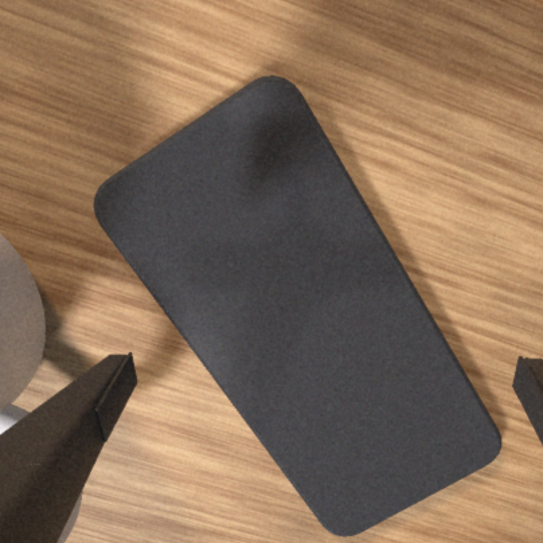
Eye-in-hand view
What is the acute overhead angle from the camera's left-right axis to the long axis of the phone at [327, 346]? roughly 57°
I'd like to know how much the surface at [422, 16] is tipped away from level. roughly 0°
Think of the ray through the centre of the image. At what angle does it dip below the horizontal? roughly 77°
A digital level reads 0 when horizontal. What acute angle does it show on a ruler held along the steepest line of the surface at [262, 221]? roughly 0°
